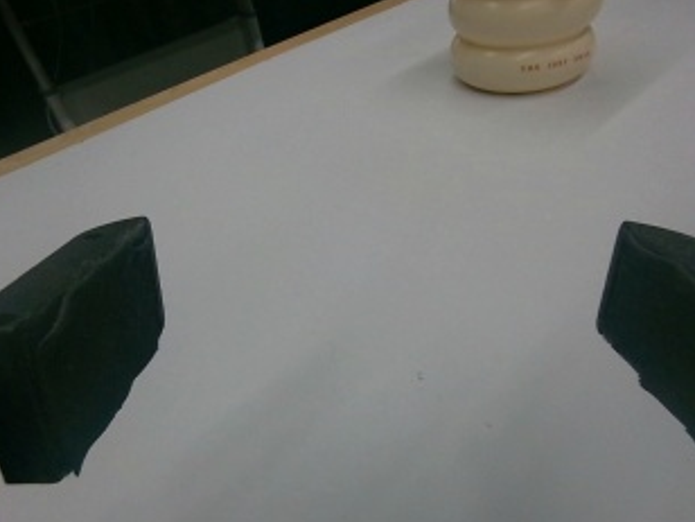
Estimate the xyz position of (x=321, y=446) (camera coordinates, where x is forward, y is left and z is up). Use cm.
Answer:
(16.8, 0.9, -6.4)

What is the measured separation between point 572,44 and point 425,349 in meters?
0.263

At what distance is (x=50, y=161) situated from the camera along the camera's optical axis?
39.8 centimetres

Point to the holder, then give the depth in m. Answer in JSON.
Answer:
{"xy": [524, 37], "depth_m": 0.325}

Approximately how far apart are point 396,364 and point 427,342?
0.016m

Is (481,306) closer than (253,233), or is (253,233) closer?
(481,306)

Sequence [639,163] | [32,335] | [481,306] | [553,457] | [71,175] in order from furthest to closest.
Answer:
[71,175]
[639,163]
[481,306]
[553,457]
[32,335]

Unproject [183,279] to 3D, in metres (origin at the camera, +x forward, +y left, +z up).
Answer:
(0.250, 0.084, -0.009)

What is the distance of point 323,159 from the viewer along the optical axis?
327 millimetres

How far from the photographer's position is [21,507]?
0.547 feet

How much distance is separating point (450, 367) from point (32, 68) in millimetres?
1710

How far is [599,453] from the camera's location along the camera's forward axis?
15.2 cm

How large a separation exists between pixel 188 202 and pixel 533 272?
210 mm

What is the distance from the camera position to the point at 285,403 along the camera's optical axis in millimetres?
184

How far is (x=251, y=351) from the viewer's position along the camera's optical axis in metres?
0.206

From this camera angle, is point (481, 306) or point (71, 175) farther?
point (71, 175)

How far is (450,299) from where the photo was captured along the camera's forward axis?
0.695 ft

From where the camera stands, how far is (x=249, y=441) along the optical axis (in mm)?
173
